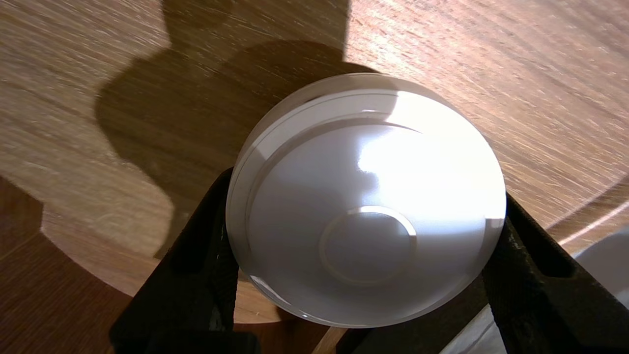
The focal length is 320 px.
1. How far do you reckon the spot at pixel (163, 145) is from the spot at pixel (341, 31)? Answer in centimeters. A rough figure will do. Number only.
8
2. How far from the camera would you say the spot at pixel (216, 84) is? Answer in centimeters. A rough figure will do. Number only.
12
3. Give me the difference in range between the spot at pixel (59, 323) and the spot at pixel (55, 101), the first being farther. Answer in centimeters. A rough figure will do. Number only.
14
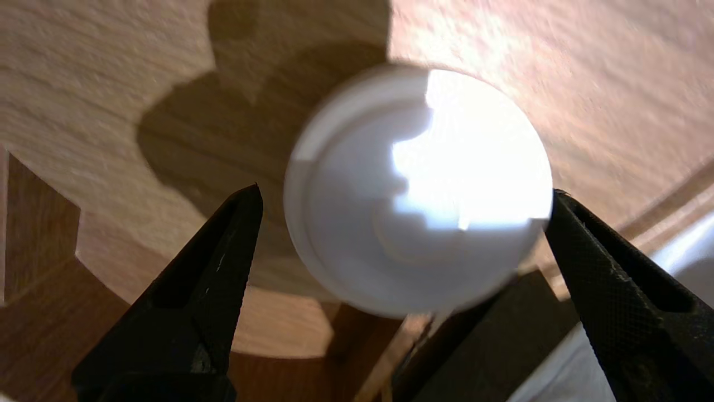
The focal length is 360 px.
4. How far do you reckon the spot at pixel (221, 85) is from the spot at pixel (124, 47)? Answer in centimeters. A rough figure will do. Number only.
4
5. How far from the camera would you say the spot at pixel (124, 47) is? Answer in centimeters. A rough figure will do. Number only.
13
6. Give me the difference in range between the spot at pixel (294, 273) and the spot at pixel (221, 85), the first being farther. Answer in centimeters. A rough figure will do. Number only.
4
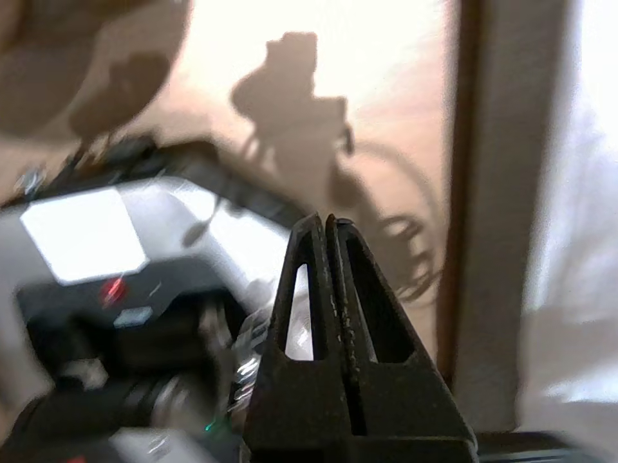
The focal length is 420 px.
7. How far do you reckon the spot at pixel (322, 206) is from the spot at pixel (546, 233)? Answer in centimeters. A rough figure will do. Number only.
38
8. How far from the camera would you say the spot at pixel (546, 233) is? Answer in centimeters. A rough figure will do. Number only.
40
9. Give me the difference in range between the spot at pixel (428, 249) and the spot at pixel (38, 127), the first being farther. Answer in centimeters. A rough figure will do. Number only.
20
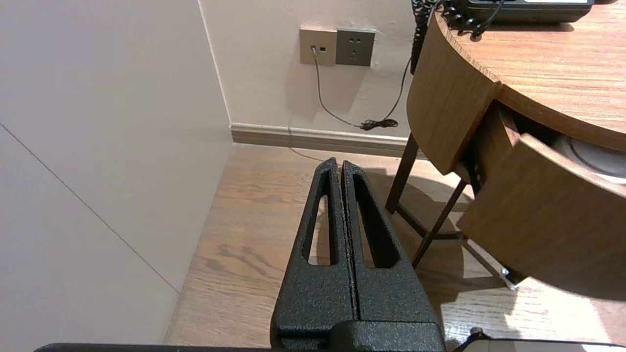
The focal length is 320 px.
10. How far do you reckon the spot at pixel (64, 121) is from the spot at pixel (357, 75)? Answer in centimeters. A rough figure will do. Number only.
59
11. How far from the camera would you say the spot at pixel (43, 135) is? Answer in centimeters. A rough figure will do. Number only.
35
12. Give me the difference in range between the spot at pixel (235, 139) and the spot at pixel (69, 111), the first being farther. Answer in centimeters. A rough figure will do. Number only.
61
